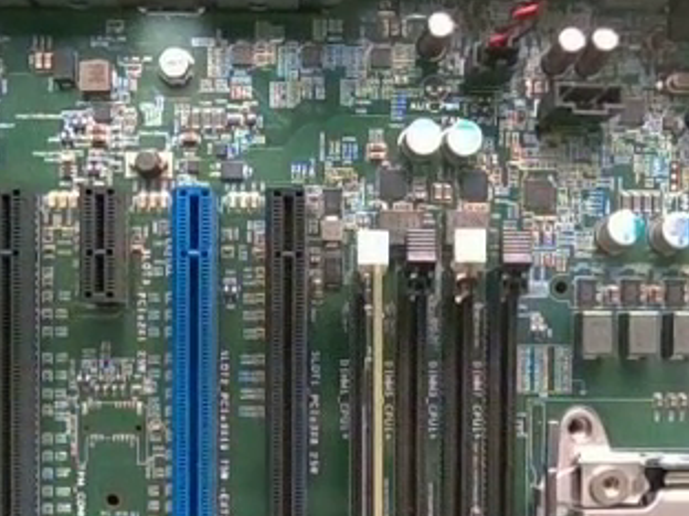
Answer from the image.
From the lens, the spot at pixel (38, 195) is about 20 cm away.
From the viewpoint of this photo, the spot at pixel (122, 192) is 20 cm away.
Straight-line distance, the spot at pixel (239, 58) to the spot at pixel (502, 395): 10 cm.
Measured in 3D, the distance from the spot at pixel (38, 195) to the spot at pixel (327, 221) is 7 cm.
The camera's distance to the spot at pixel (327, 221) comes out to 20 cm.
